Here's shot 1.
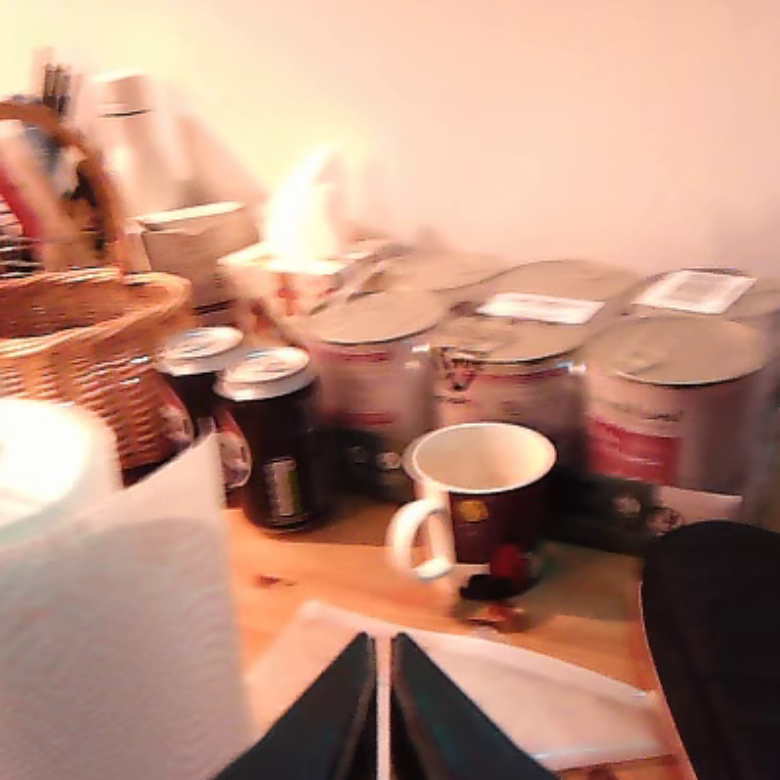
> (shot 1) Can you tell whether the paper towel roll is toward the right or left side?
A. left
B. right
A. left
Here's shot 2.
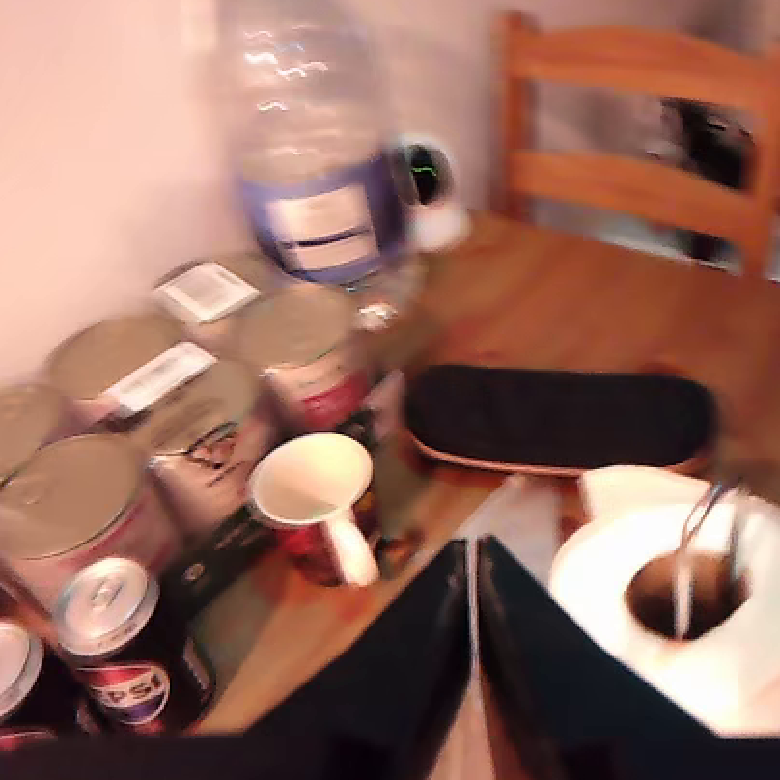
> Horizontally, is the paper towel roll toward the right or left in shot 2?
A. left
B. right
B. right
